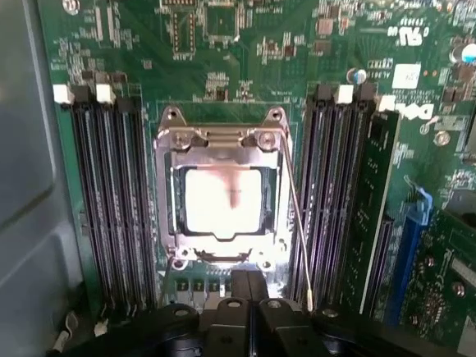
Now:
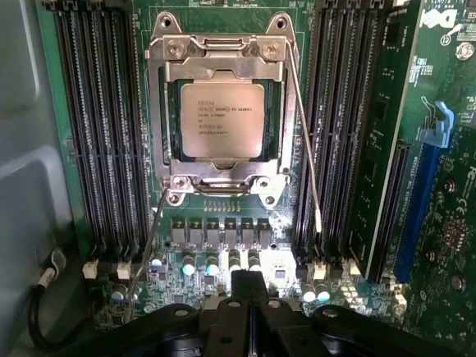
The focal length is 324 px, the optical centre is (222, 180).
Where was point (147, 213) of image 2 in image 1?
[153, 276]
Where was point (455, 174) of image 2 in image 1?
[434, 251]
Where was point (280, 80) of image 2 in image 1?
[275, 166]
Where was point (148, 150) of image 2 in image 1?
[155, 222]
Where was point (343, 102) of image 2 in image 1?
[333, 182]
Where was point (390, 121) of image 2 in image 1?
[375, 206]
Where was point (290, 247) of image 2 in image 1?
hidden
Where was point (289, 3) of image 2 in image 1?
[283, 99]
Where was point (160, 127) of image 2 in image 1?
[166, 203]
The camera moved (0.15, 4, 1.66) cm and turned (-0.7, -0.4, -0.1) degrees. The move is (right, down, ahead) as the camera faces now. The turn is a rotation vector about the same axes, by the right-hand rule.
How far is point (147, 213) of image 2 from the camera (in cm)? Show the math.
Same point in image 1: (153, 276)
Lens distortion: small
With the camera's turn undone = (153, 276) rotated by (0.7, 0.4, 0.1) degrees = (155, 271)
Parallax in y = 271 − 213 = 58 px
Pixels from centre = 271 − 180 = 91 px
Depth = (focal length × move down − pixels from centre × move ahead) / parallax = (324 × 4 − 91 × 1.66) / 58 = (1296 − 151.06) / 58 = 1144.94 / 58 = 19.7 cm
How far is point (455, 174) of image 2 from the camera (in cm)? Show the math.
Same point in image 1: (434, 251)
Lens distortion: small
With the camera's turn undone = (434, 251) rotated by (0.7, 0.4, 0.1) degrees = (437, 248)
Parallax in y = 248 − 174 = 74 px
Pixels from centre = 248 − 180 = 68 px
Depth = (focal length × move down − pixels from centre × move ahead) / parallax = (324 × 4 − 68 × 1.66) / 74 = (1296 − 112.88) / 74 = 1183.12 / 74 = 16.0 cm
